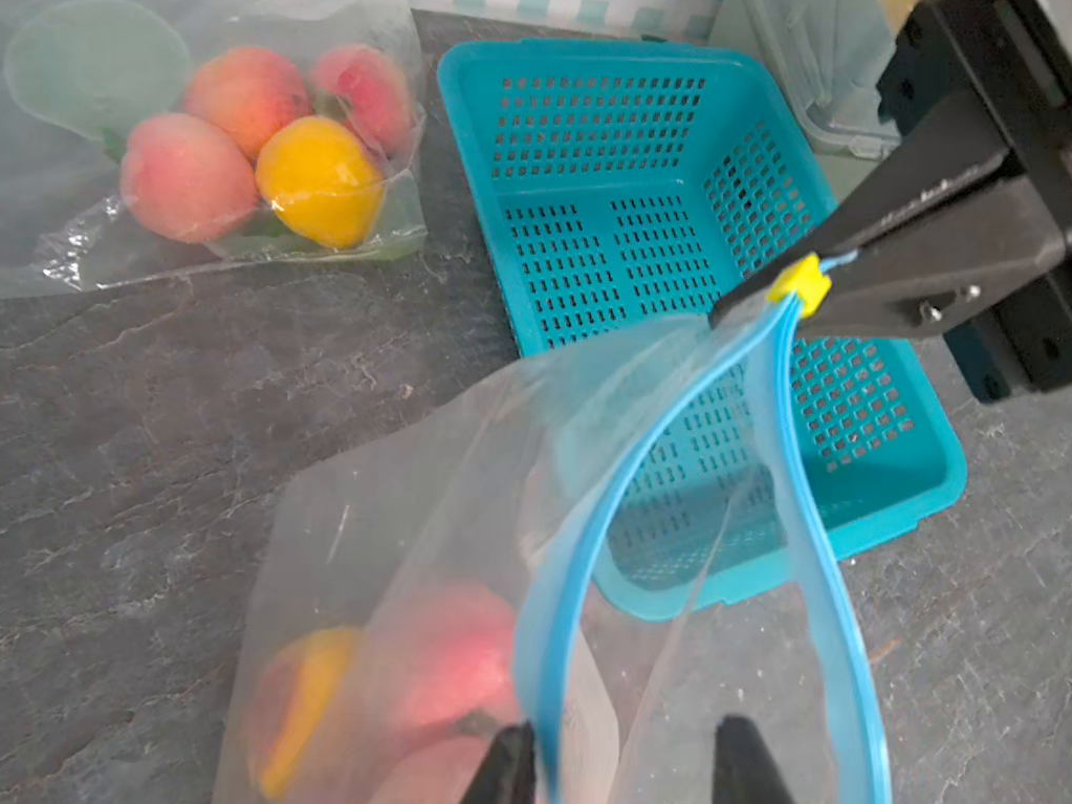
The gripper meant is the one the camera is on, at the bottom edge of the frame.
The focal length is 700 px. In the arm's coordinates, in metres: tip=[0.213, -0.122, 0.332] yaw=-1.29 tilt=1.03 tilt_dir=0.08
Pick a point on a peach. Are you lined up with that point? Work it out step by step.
Peach: pixel (183, 175)
Where the gripper would land, going straight down: (423, 797)
Error right in the image ~ -0.177 m
Error up in the image ~ 0.286 m
Image right, in the arm's axes = (cos(yaw), sin(yaw)) = (cos(-1.29), sin(-1.29)) = (0.277, -0.961)
Image up, in the arm's axes = (-sin(yaw), cos(yaw)) = (0.961, 0.277)
Move = error right * image right + error up * image up = -0.177 * (0.277, -0.961) + 0.286 * (0.961, 0.277) = (0.226, 0.249) m
Goal = tip + move = (0.213, -0.122) + (0.226, 0.249) = (0.439, 0.127) m
Length of the move = sqrt(0.226**2 + 0.249**2) = 0.336 m
Lined up (within 0.02 m)? 0.336 >= 0.02, so no
